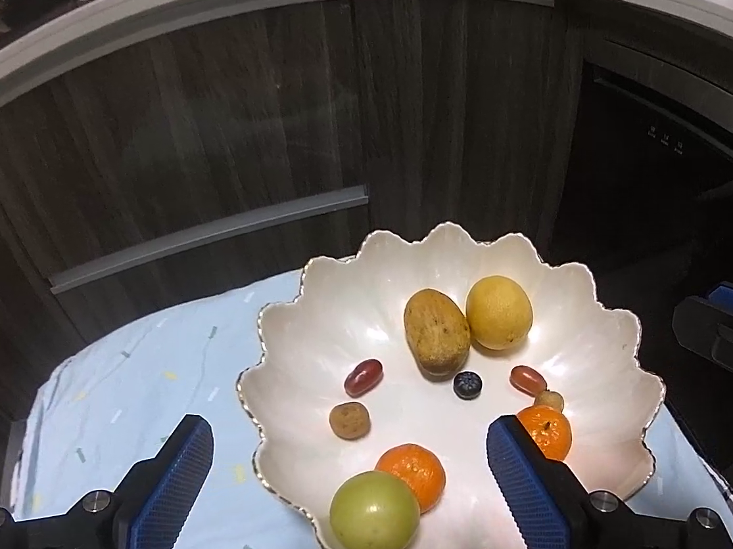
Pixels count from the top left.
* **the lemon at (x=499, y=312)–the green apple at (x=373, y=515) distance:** 18 centimetres
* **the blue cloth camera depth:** 32 centimetres
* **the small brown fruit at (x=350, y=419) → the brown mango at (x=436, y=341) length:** 9 centimetres
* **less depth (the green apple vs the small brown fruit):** the green apple
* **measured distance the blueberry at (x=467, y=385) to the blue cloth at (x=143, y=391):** 27 centimetres
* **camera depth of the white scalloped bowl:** 26 centimetres
